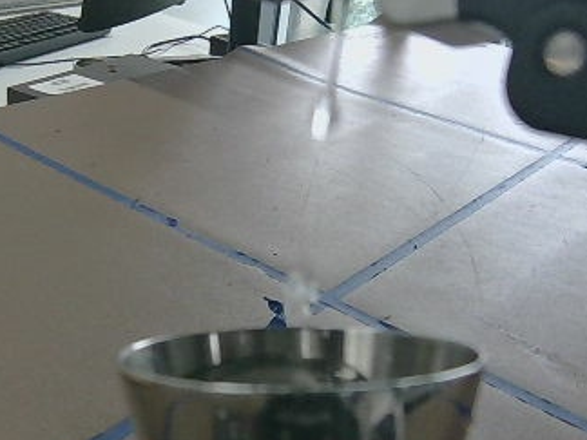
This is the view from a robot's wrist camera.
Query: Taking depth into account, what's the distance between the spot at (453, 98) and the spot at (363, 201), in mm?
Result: About 345 millimetres.
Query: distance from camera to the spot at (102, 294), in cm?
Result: About 50.3 centimetres.
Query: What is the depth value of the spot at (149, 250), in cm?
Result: About 56.0 centimetres.
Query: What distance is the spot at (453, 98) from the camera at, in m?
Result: About 0.976 metres.
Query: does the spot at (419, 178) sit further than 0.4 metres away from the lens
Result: Yes.
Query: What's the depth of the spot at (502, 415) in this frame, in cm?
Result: About 45.5 centimetres.
